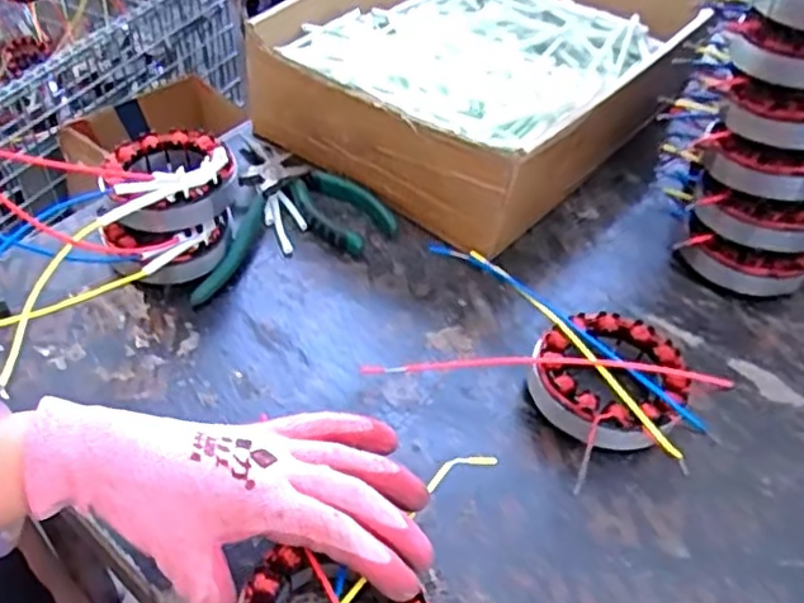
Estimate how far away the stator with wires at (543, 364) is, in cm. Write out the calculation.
Endpoints: (430, 245), (722, 389)
Real size ≈ 19.7 cm
Size in the image = √((722 − 430)² + (389 − 245)²) = 326 px
Focal length ≈ 760 px
Depth = focal length × real size / size in the image = 760 × 19.7 / 326 = 45.9 cm
